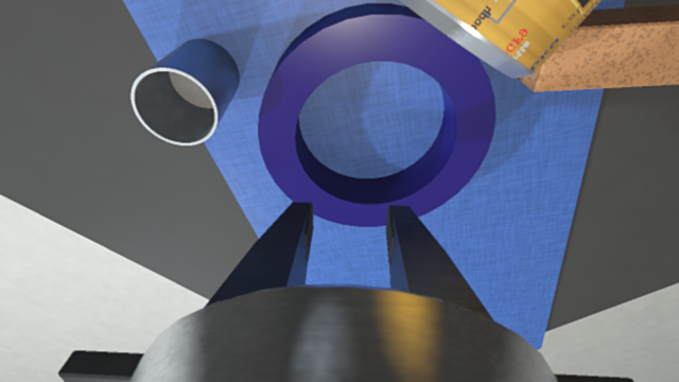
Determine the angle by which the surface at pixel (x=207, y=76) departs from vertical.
0°
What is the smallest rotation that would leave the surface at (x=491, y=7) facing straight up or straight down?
8°
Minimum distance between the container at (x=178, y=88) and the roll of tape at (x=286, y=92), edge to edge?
1.3 cm
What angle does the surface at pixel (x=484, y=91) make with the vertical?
90°
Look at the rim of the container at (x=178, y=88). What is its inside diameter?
3.0 cm
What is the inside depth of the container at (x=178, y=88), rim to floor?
3.3 cm
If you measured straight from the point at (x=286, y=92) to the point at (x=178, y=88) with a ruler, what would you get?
5.6 cm
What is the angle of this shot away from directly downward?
38°
